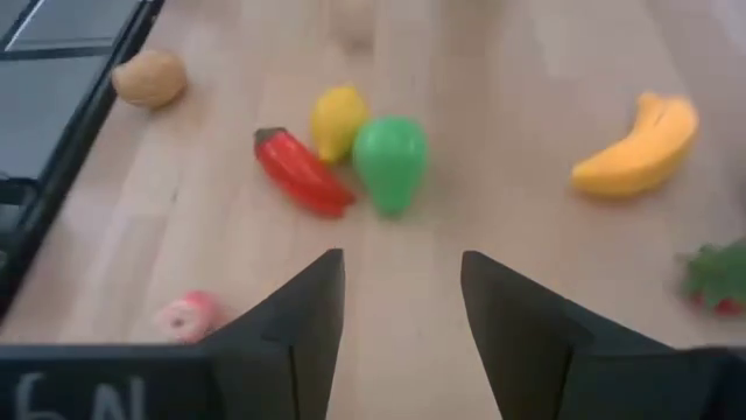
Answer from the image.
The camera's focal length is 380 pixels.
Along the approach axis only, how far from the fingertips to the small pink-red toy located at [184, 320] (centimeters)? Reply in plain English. The axial distance from the jaws to the small pink-red toy located at [184, 320] is 8.0cm.
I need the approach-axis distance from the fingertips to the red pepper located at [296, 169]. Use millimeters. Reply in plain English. In the gripper's forward direction, the gap from the tips to the red pepper located at [296, 169] measures 152mm.
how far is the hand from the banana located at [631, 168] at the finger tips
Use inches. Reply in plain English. The banana located at [631, 168] is located 7.6in from the end effector's fingertips.
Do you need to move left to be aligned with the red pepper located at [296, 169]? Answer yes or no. yes
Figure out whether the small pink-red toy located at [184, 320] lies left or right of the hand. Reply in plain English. Relative to my fingers, the small pink-red toy located at [184, 320] is on my left.
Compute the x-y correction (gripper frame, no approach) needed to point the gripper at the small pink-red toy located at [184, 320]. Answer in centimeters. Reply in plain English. The sideways and vertical offset from the gripper's axis to the small pink-red toy located at [184, 320] is 11.7cm to the left and 7.8cm down.
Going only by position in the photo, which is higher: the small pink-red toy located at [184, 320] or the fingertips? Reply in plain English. In the photo, the fingertips appear higher than the small pink-red toy located at [184, 320].
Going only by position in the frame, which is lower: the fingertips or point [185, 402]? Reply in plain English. In the frame, point [185, 402] appears lower than the fingertips.
